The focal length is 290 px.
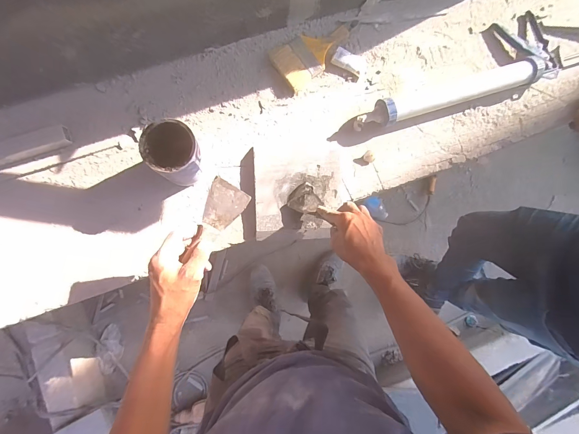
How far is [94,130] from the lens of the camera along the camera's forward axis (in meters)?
0.648

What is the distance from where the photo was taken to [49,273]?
608 mm

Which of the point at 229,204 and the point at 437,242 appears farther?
the point at 437,242

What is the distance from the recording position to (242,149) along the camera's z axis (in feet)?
2.182

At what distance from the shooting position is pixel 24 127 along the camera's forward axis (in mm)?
629

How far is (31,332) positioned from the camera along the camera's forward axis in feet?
3.612

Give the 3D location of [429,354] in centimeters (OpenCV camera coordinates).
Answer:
(17.2, 17.0, 35.4)

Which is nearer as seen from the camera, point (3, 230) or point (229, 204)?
point (229, 204)

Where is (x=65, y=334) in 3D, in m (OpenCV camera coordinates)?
(-0.894, 0.471, 1.147)

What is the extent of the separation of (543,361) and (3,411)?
2466 mm

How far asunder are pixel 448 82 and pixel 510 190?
3.781 feet

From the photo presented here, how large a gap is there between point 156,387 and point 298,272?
1.052 meters

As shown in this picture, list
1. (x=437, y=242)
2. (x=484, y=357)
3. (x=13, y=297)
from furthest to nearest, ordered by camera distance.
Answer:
(x=437, y=242), (x=484, y=357), (x=13, y=297)

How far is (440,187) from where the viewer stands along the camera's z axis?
157.9 centimetres

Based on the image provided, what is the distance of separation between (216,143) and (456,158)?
580 millimetres

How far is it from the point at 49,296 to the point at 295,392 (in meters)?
0.580

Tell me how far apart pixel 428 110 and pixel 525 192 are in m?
1.280

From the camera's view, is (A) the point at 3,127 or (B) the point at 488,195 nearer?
(A) the point at 3,127

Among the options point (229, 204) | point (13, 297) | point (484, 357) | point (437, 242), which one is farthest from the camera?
point (437, 242)

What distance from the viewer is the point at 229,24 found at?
24.65 inches

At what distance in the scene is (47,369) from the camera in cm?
111.3

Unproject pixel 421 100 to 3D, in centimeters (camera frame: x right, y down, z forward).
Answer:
(32.1, -28.2, 69.7)

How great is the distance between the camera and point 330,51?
69.0 cm
